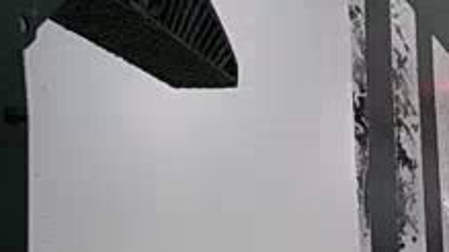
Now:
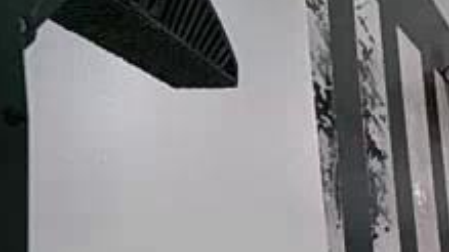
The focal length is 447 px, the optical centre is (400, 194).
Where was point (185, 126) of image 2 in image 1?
[223, 129]
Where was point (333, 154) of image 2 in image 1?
[363, 162]
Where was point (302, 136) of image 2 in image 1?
[339, 143]
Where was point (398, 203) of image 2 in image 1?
[426, 213]
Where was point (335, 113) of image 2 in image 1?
[368, 121]
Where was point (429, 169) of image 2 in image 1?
out of view
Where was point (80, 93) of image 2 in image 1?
[120, 93]
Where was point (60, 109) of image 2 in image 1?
[99, 109]
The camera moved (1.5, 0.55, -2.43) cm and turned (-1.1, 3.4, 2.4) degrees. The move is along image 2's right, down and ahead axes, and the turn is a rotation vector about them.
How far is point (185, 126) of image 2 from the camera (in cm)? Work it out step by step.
In image 1: (223, 129)
Lens distortion: small
Without the rotation = (223, 129) rotated by (1.1, -3.4, -2.4) degrees = (188, 127)
Parallax in x = 188 - 185 = 3 px, too small to triangulate
Depth ≈ 41.6 cm
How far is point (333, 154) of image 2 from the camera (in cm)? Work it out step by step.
In image 1: (363, 162)
Lens distortion: small
Without the rotation = (363, 162) rotated by (1.1, -3.4, -2.4) degrees = (335, 155)
Parallax in x = 335 - 333 = 2 px, too small to triangulate
Depth ≈ 222.5 cm
